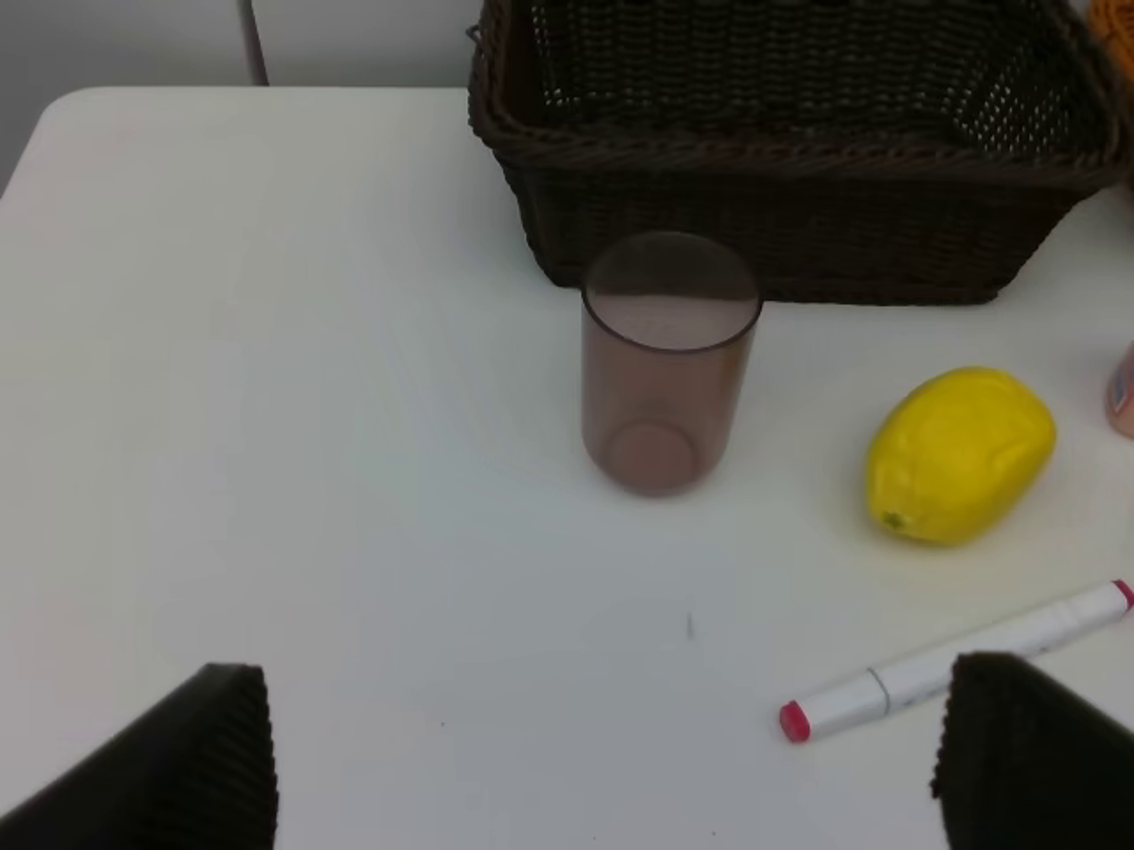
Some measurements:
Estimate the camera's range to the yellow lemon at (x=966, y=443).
The yellow lemon at (x=966, y=443) lies at roughly 0.41 metres from the camera.

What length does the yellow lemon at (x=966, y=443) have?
At full length, the yellow lemon at (x=966, y=443) measures close to 0.08 metres.

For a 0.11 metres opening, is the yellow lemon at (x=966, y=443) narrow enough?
Yes

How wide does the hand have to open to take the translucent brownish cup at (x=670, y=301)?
For the translucent brownish cup at (x=670, y=301), the width is 0.06 metres.

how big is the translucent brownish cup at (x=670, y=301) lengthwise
Along its longest axis, the translucent brownish cup at (x=670, y=301) measures 0.11 metres.

